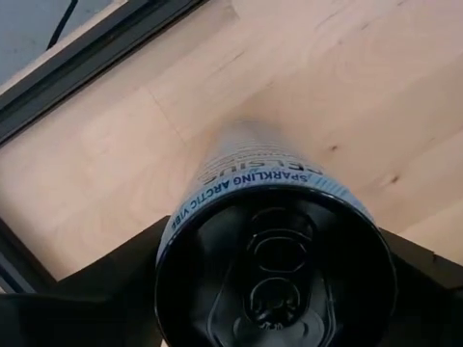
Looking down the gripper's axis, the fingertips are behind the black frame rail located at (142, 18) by 10.4cm.
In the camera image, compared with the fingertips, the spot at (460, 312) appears lower.
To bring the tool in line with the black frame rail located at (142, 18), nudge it left.
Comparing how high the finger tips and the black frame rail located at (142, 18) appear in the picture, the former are lower.
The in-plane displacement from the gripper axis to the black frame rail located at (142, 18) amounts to 6.6cm to the left and 8.0cm up.
